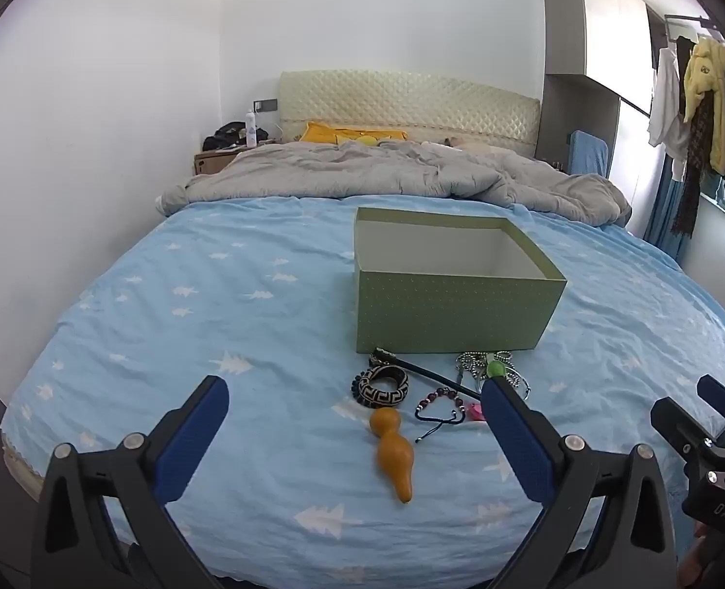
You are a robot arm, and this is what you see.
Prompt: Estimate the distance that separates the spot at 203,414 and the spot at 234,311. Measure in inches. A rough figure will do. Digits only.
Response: 13

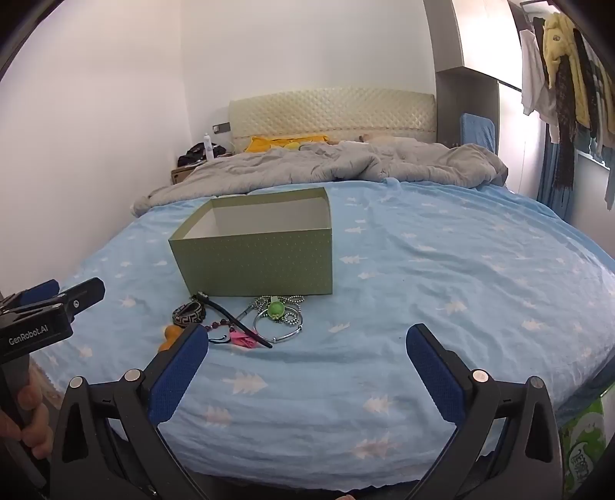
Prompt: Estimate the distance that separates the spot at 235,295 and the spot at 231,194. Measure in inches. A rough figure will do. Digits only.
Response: 22

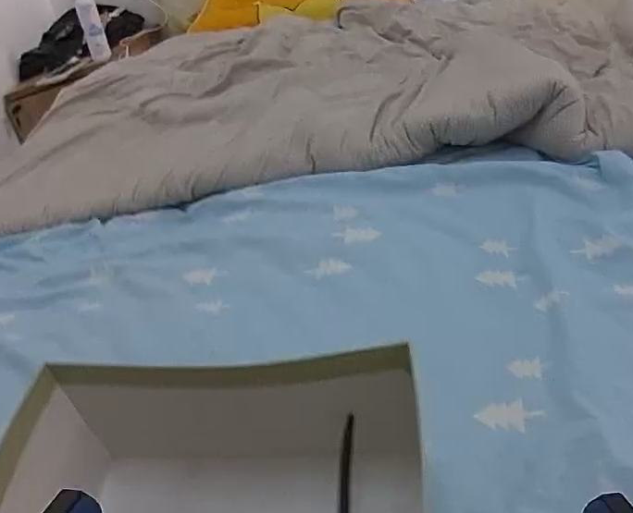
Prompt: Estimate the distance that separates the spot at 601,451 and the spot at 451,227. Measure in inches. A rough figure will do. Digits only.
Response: 11

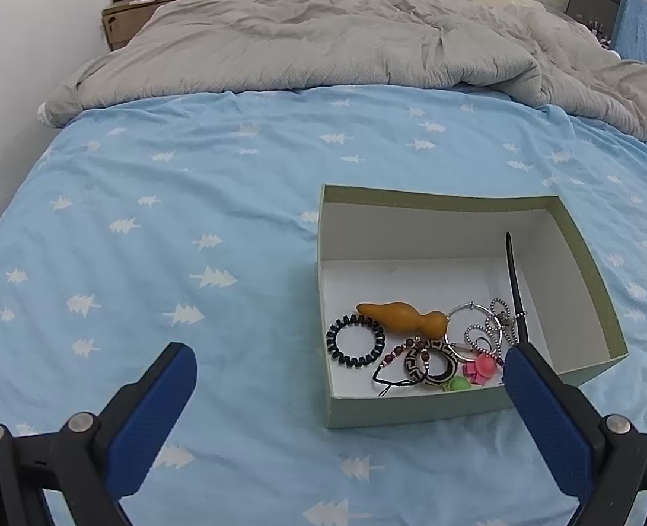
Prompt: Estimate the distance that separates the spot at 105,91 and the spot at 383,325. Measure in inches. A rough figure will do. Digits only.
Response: 26

